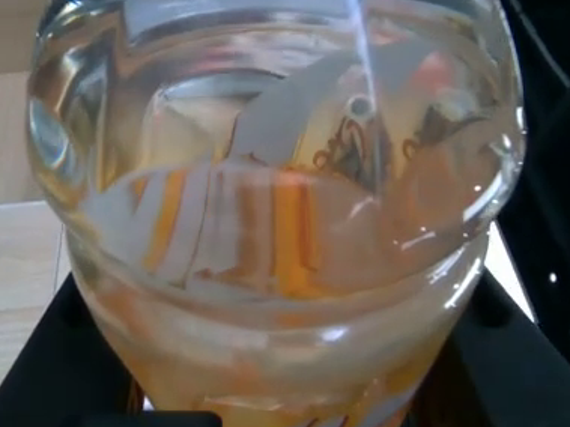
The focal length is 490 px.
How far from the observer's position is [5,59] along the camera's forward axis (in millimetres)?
1129

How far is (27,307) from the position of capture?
0.319m

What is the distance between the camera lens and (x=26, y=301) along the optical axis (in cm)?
32.1

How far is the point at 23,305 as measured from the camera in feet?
1.050
